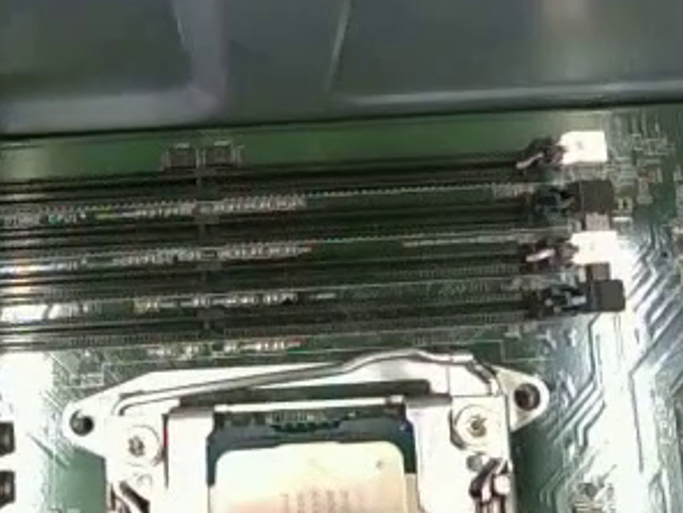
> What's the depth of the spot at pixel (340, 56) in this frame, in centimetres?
17.1 centimetres
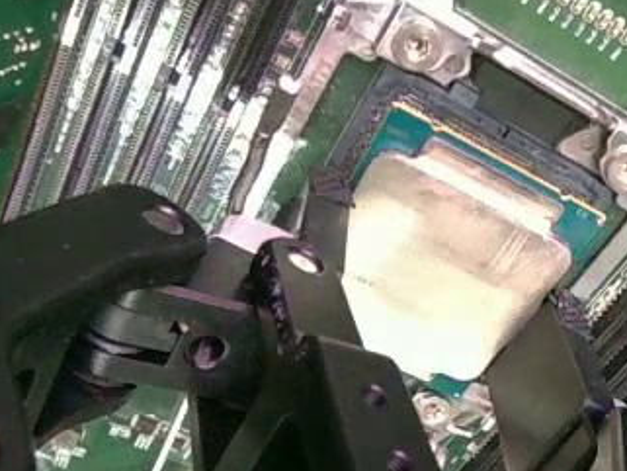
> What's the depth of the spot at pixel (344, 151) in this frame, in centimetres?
14.8 centimetres
